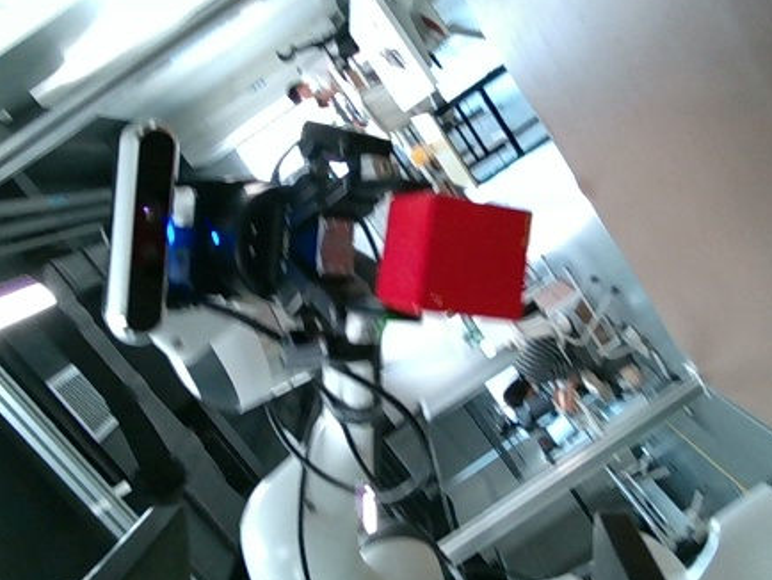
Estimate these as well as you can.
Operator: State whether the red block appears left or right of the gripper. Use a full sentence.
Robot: In this image, the red block sits on the gripper's right.
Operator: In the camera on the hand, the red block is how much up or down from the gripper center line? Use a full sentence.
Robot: To line the gripper up with the red block in its own frame, it must move 0.053 meters up.
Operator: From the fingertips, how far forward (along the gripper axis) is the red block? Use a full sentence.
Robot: Along where the gripper points, the separation between its tips and the red block is 0.159 meters.
